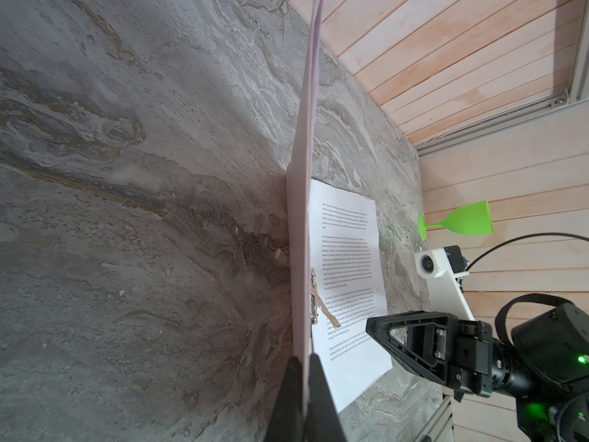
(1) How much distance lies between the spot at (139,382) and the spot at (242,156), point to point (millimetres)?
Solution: I get 215 millimetres.
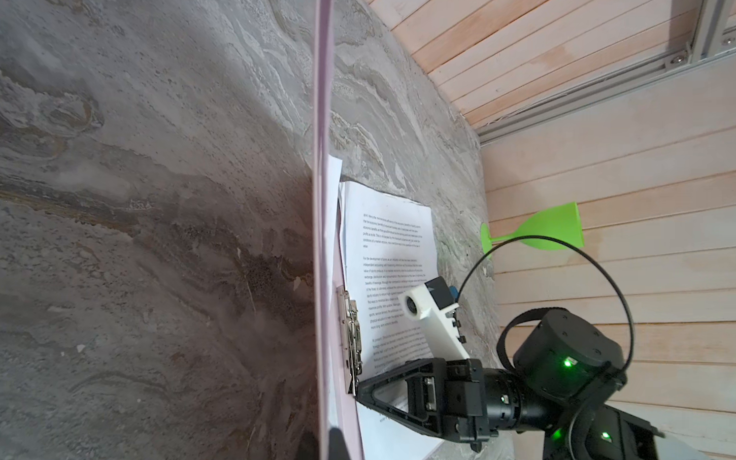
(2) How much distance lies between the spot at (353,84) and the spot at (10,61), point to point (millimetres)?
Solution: I get 327 millimetres.
